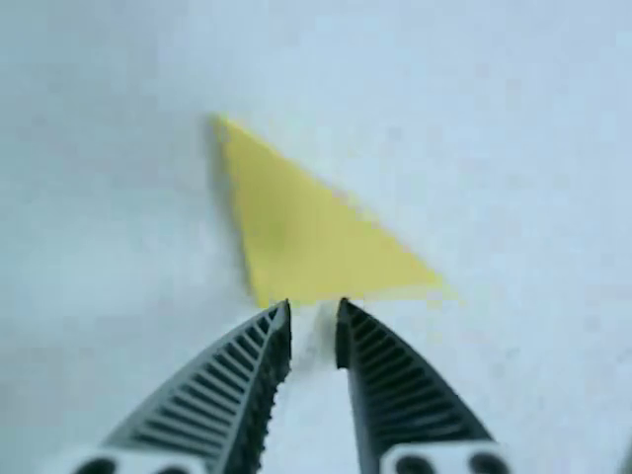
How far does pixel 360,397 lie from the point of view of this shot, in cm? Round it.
It's roughly 10 centimetres from the lens.

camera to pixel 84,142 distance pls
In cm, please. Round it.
It's roughly 14 centimetres from the lens.

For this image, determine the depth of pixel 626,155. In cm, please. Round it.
Pixel 626,155 sits about 15 centimetres away.

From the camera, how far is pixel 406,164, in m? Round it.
I'd say 0.15 metres.

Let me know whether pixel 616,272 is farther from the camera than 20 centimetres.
No.

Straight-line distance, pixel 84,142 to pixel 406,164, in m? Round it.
Straight line: 0.10 metres.

